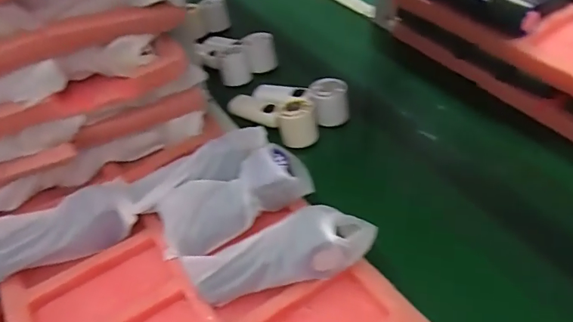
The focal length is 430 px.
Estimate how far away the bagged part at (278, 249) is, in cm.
44.1
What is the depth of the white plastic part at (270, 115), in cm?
66.5
